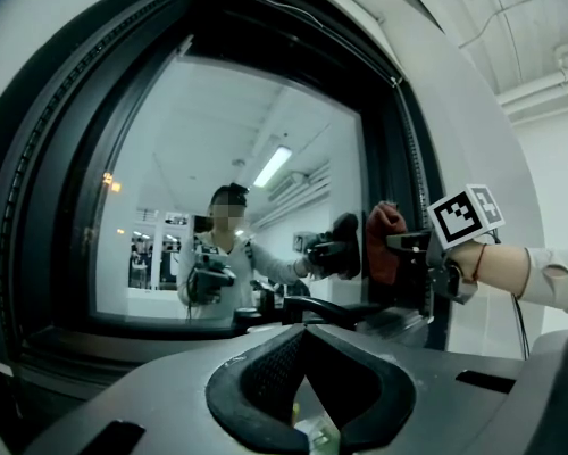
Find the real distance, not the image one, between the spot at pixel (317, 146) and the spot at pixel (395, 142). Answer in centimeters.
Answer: about 213.4 centimeters
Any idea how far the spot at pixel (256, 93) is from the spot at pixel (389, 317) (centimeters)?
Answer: about 214.1 centimeters
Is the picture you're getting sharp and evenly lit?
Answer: It's somewhat soft and wide-angle distorted, with cool indoor light and dark areas around the window frame.
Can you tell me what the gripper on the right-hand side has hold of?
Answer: A reddish-brown cloth
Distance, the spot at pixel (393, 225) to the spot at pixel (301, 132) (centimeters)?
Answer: about 221.5 centimeters
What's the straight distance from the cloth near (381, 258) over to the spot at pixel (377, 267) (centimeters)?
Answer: about 2.0 centimeters
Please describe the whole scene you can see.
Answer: You're facing a dark-framed window whose glass reflects a person with a blurred face and a white room with a bright ceiling light. On the right, an arm reaches in with a gripper that has a black-and-white marker cube on it and holds a reddish-brown cloth near the window. Your own dark gripper jaws are at the bottom of the view.
